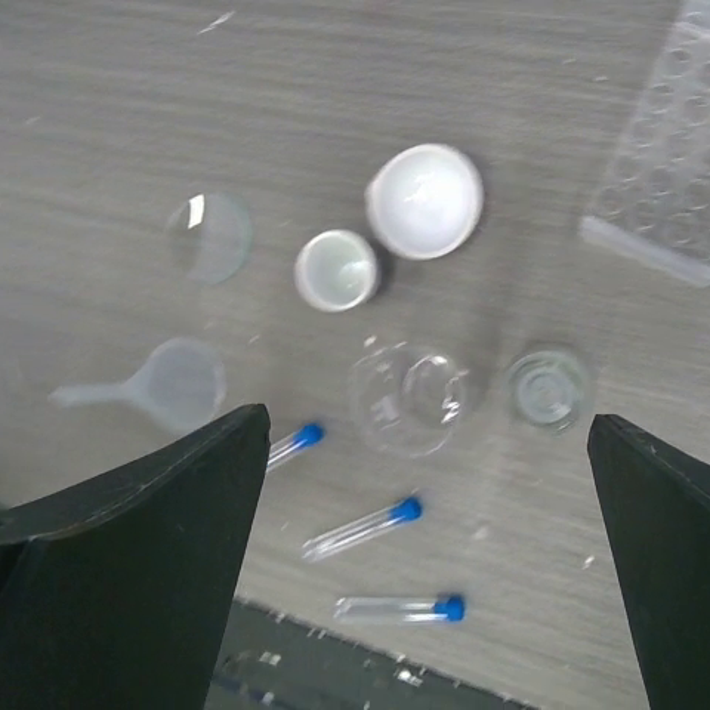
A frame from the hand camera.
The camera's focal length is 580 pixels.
1. Is the pointing axis of your fingers within 31 mm of the white bowl located at (426, 193)? Write 1 for yes and 0 for no.
0
2. If I'm looking through this camera, how far away is the white bowl located at (426, 193)? Answer in millimetres.
Maybe 338 mm.
